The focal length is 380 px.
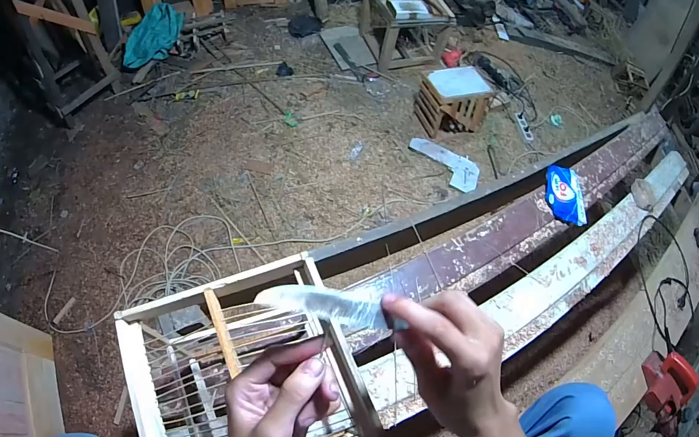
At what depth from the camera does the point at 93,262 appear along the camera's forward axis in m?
1.208

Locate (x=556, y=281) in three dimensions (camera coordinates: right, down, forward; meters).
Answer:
(0.512, 0.156, 0.807)

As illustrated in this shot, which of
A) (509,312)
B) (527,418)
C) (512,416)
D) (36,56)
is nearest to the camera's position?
(512,416)

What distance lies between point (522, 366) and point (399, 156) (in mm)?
997

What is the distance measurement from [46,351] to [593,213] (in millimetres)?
2406

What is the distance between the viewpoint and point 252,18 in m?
2.011

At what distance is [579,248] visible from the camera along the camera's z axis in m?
0.853

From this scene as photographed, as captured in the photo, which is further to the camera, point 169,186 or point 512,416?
point 169,186

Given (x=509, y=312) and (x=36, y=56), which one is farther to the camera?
(x=36, y=56)

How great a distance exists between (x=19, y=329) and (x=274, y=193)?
1107 mm

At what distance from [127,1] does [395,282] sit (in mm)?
2400

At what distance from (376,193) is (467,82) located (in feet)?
2.108

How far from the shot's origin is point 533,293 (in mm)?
784

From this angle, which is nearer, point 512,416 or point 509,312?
point 512,416

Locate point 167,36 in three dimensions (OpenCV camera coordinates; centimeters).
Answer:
(-97.4, -101.6, 172.7)

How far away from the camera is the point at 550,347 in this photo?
109.7 cm

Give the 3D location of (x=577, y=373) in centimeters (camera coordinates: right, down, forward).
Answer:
(55.3, 35.8, 70.6)

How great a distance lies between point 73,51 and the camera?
166.4 centimetres

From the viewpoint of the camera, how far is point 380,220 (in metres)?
1.462

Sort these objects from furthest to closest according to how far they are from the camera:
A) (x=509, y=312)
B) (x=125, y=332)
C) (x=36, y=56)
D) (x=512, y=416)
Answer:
(x=36, y=56) > (x=509, y=312) > (x=125, y=332) > (x=512, y=416)

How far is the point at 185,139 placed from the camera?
155.9cm

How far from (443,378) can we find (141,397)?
27.7cm

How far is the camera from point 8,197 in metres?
1.307
